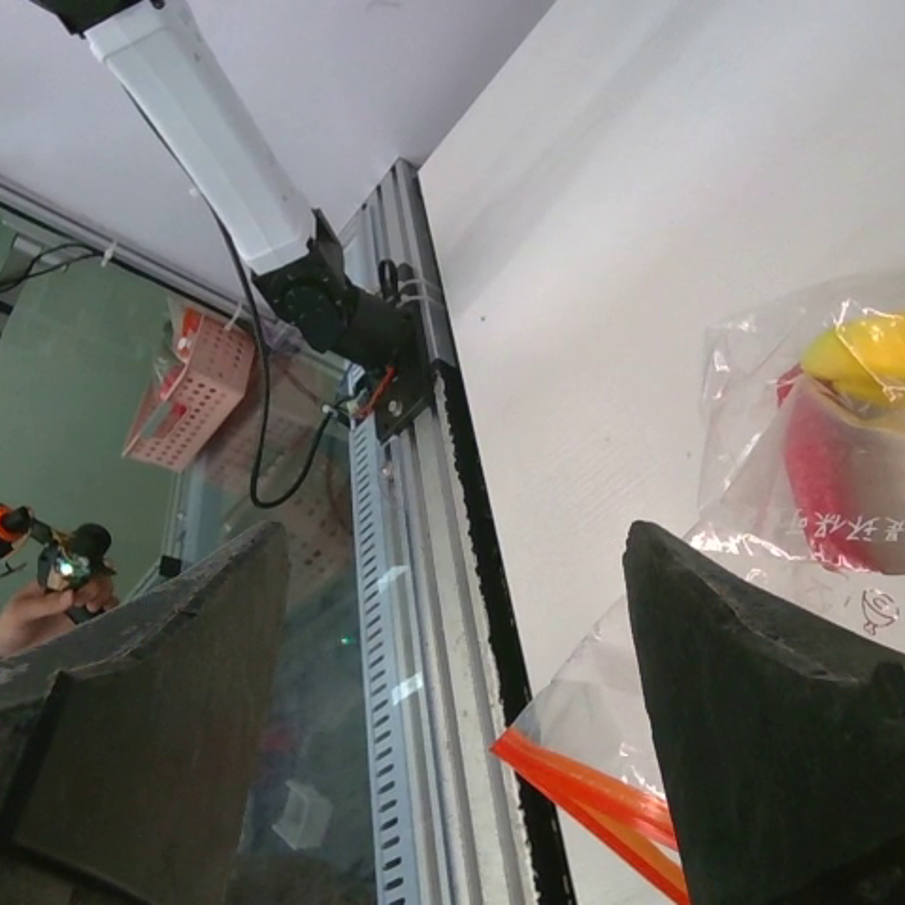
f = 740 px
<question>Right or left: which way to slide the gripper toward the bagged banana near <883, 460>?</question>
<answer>Right, no doubt.</answer>
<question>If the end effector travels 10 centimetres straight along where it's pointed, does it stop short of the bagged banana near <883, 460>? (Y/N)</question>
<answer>N.</answer>
